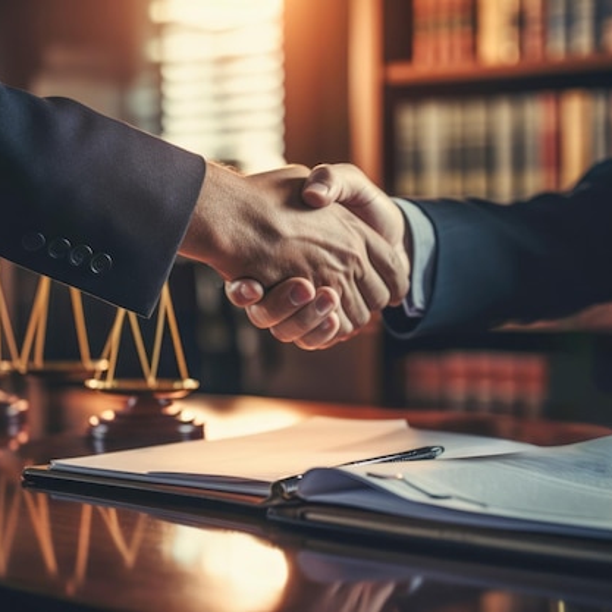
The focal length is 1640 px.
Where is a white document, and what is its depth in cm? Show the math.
Position in the image: (276, 452)
Endpoints: (56, 470), (532, 448)
Size in pixels = √((532 − 56)² + (470 − 448)²) = 477 px
Actual size ≈ 29.0 cm
Depth = focal length × actual size / size in pixels = 1640 × 29.0 / 477 = 99.7 cm
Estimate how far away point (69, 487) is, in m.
0.966
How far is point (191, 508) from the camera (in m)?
0.915
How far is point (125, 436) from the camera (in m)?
1.140
